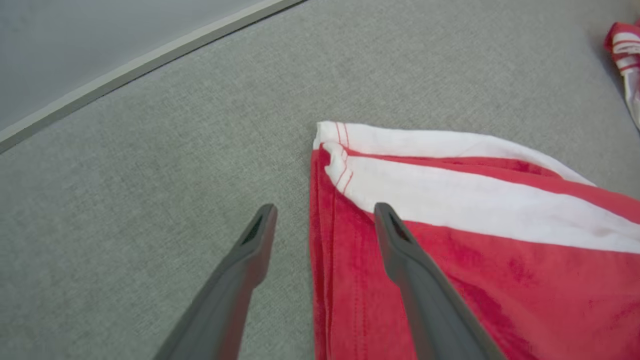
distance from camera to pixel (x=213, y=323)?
5.8 cm
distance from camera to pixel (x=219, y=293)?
6.5 cm
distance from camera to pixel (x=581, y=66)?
22.0 cm
